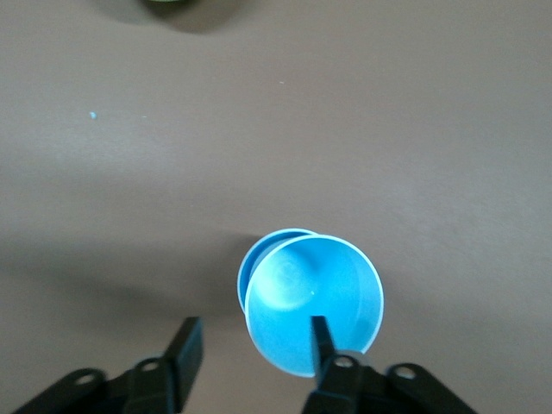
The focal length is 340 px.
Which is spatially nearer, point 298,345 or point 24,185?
point 298,345

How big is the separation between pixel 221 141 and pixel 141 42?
0.416 feet

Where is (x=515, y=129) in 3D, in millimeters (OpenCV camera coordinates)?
(224, -74, 312)

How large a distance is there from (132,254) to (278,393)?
18.4cm

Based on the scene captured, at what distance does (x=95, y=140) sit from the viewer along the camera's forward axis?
12.52 inches

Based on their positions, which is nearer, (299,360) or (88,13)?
(299,360)

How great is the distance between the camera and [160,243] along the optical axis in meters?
0.310

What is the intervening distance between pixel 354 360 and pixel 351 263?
4.35 inches

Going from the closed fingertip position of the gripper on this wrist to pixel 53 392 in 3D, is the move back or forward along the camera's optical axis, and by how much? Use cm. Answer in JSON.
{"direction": "back", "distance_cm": 6.4}

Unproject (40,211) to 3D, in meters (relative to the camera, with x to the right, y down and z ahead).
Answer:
(-0.226, 0.003, 0.314)

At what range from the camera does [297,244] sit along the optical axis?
271 millimetres

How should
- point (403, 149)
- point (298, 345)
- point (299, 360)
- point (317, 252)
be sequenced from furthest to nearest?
point (403, 149)
point (317, 252)
point (298, 345)
point (299, 360)

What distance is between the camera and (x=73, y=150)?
31.8cm

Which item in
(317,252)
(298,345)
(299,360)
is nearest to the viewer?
(299,360)

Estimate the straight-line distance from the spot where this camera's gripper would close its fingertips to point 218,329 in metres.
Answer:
0.155

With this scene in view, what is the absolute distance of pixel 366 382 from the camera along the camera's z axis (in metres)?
0.109

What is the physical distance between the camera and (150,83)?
1.050ft

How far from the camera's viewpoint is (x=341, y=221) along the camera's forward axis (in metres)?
0.308

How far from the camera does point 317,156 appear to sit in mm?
312

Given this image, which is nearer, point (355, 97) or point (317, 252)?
point (317, 252)

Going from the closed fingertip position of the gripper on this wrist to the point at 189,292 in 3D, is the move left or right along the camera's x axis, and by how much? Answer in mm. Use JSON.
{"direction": "left", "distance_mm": 71}

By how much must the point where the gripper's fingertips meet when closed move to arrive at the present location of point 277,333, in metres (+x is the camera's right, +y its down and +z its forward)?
(0.010, 0.027, 0.067)

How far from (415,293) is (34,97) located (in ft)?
1.334

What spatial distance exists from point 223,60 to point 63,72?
158 millimetres

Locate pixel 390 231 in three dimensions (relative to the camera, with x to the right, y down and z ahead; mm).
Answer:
(103, 21, 307)

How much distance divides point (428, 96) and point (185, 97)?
9.12 inches

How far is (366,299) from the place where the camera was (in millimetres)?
211
